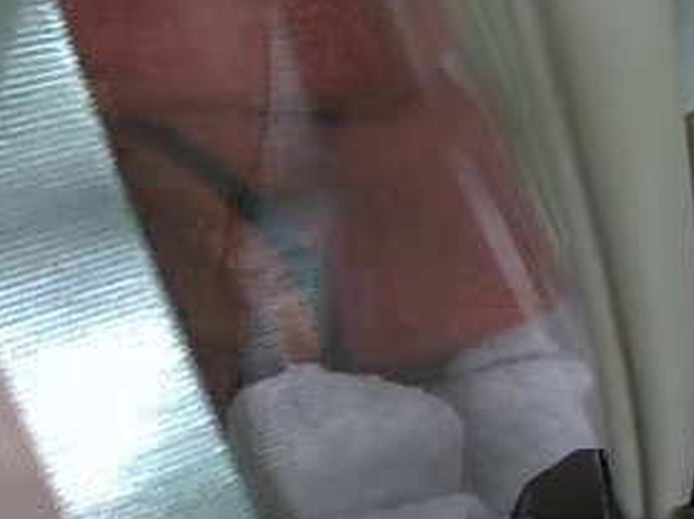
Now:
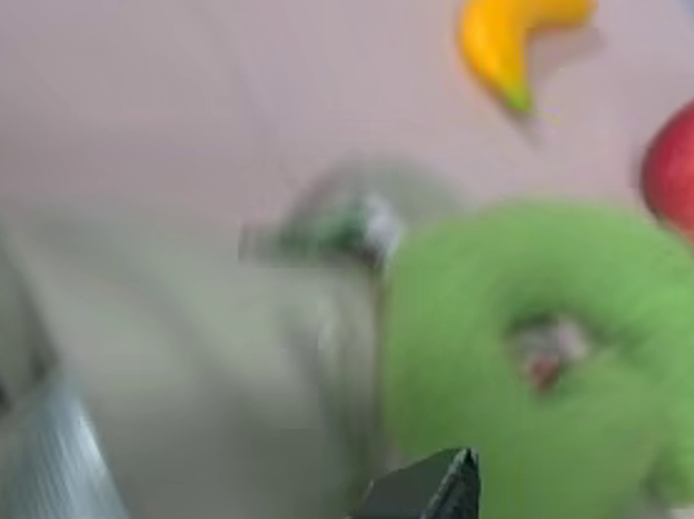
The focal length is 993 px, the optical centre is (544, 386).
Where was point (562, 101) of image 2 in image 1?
out of view
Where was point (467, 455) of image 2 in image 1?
on the gripper
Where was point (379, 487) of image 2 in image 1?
on the gripper
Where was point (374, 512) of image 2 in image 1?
on the gripper
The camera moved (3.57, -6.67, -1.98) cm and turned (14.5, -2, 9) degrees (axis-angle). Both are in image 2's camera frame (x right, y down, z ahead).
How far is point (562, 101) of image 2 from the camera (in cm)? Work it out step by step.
Match in image 1: out of view, so can't triangulate
Depth ≈ 51.5 cm
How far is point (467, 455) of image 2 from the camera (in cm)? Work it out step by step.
Match in image 1: it moves with the camera, so can't triangulate
Depth ≈ 10.5 cm
